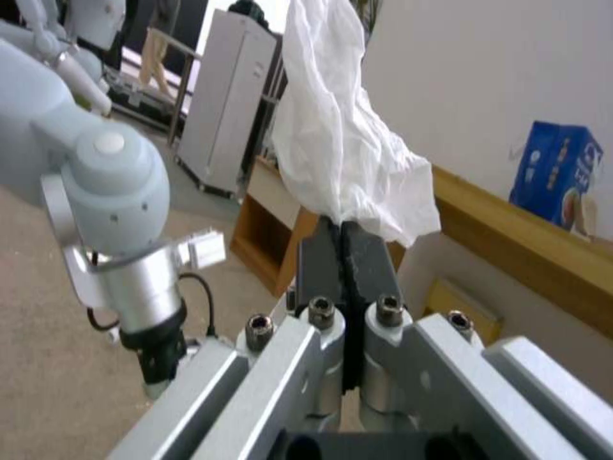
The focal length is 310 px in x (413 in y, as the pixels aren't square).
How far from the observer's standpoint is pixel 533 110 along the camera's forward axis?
1659mm

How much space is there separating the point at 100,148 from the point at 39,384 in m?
0.668

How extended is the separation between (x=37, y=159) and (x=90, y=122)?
2.08 inches

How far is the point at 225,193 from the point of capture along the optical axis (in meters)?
2.601

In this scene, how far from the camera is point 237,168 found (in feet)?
8.501

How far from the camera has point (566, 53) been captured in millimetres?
1576

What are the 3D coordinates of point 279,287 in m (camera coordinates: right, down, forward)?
(-0.140, 0.224, 1.580)

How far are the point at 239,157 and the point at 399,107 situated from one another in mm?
1279

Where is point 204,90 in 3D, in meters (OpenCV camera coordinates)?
(-0.838, -0.841, 2.524)

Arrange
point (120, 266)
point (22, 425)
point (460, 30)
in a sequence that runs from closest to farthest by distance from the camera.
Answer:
1. point (120, 266)
2. point (22, 425)
3. point (460, 30)

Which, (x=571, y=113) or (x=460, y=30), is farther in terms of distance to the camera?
(x=460, y=30)

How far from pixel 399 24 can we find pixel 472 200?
1233mm

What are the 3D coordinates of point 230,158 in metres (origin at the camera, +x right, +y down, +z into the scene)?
(-0.617, -0.423, 2.520)

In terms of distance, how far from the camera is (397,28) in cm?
223.1

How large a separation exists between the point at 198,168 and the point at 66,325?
1.744 metres

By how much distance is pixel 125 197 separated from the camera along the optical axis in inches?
11.50

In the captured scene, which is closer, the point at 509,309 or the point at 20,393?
the point at 20,393

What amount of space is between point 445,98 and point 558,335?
3.855ft

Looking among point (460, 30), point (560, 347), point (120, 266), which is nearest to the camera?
point (120, 266)

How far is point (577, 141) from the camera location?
4.104 feet

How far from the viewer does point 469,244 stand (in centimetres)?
180.1

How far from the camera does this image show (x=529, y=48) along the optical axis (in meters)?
1.680
